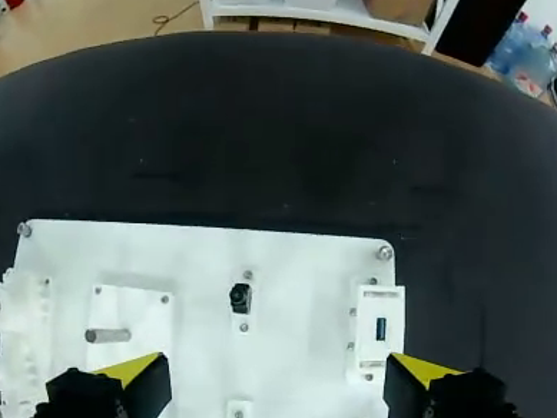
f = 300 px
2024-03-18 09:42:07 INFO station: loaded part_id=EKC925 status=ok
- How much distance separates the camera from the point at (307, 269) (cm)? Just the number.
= 18.5
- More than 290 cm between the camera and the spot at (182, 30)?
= no
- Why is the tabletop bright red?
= The tabletop isn't red; it is black.
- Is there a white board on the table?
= Yes, there is.
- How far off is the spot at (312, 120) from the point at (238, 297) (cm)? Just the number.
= 14.9
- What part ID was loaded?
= EKC925
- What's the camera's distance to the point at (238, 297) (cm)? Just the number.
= 15.4
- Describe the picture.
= A white board with small fixtures and screws sits on a dark round-edged table, with black and yellow gripper fingers at the bottom and bottles and a white shelf in the background.
